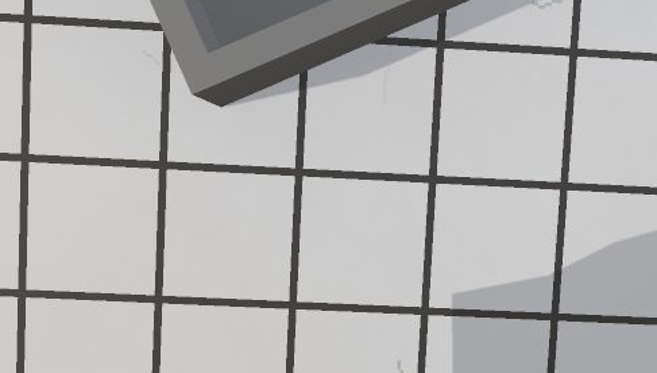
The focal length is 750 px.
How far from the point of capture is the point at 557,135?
15.0cm

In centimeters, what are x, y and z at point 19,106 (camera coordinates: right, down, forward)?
(-6.0, -1.6, 15.1)

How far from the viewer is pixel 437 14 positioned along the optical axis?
149mm

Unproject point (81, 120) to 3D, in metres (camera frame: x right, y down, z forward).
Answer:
(-0.048, -0.013, 0.151)

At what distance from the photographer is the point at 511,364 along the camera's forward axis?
0.152 metres

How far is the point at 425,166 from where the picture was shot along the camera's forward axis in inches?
5.94

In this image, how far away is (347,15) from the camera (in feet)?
0.389

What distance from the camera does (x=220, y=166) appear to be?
0.151 meters

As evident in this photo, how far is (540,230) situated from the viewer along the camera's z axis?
5.96 inches

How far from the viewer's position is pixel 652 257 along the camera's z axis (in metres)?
0.151

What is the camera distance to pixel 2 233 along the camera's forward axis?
0.152 metres

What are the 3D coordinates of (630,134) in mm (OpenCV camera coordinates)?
(61, -11, 150)
